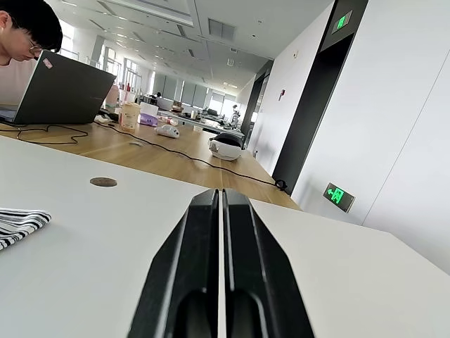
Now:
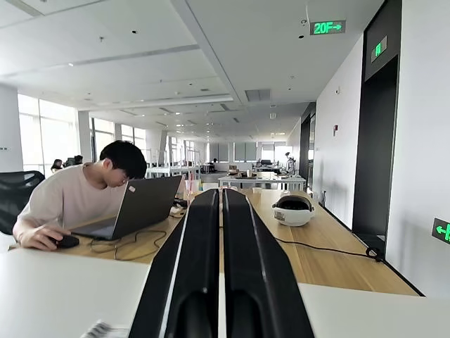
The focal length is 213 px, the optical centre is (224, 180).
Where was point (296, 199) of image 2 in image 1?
[231, 138]
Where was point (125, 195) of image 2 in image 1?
[36, 69]
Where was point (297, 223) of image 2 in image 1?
[227, 157]
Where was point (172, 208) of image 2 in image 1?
[98, 116]
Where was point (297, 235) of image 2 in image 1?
[225, 165]
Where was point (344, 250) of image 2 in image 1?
[259, 179]
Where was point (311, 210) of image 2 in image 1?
[242, 148]
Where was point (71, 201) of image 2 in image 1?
out of view
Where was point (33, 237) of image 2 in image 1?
out of view
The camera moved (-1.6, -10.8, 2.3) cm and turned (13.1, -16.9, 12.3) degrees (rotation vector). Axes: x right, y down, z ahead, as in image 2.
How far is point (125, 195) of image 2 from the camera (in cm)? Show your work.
In image 1: (36, 69)
Lens distortion: small
Corrected for the turn = (36, 69) rotated by (-13.1, 16.9, -12.3) degrees = (124, 165)
Parallax in y = 165 - 195 = -30 px
Pixels from centre = 165 - 180 = -15 px
Depth = (focal length * move down - pixels from centre * move ahead) / parallax = (213 * (-10.8) - (-15) * 2.3) / (-30) = (-2300.4 - (-34.5)) / (-30) = -2265.9 / (-30) = 75.5 cm
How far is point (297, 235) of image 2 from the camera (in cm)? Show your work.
In image 1: (225, 165)
Lens distortion: small
Corrected for the turn = (225, 165) rotated by (-13.1, 16.9, -12.3) degrees = (292, 207)
Parallax in y = 207 - 235 = -28 px
Pixels from centre = 207 - 180 = 27 px
Depth = (focal length * move down - pixels from centre * move ahead) / parallax = (213 * (-10.8) - 27 * 2.3) / (-28) = (-2300.4 - 62.1) / (-28) = -2362.5 / (-28) = 84.4 cm
